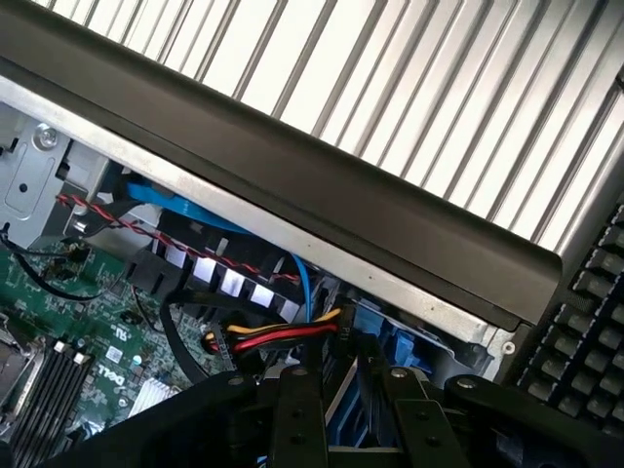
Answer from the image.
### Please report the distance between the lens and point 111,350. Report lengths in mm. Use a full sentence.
Relative to the camera, point 111,350 sits at a depth of 336 mm.

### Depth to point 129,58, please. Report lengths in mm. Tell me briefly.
The camera is separated from point 129,58 by 173 mm.

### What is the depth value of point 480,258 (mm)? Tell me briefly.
By my estimate, point 480,258 is 153 mm from the camera.

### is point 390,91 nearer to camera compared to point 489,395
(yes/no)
no

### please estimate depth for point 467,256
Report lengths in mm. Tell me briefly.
The distance between the lens and point 467,256 is 154 mm.

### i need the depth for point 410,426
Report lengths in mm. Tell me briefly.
Point 410,426 appears at a camera distance of 80 mm.

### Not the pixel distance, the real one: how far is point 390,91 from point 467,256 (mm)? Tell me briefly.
The straight-line distance between point 390,91 and point 467,256 is 222 mm.

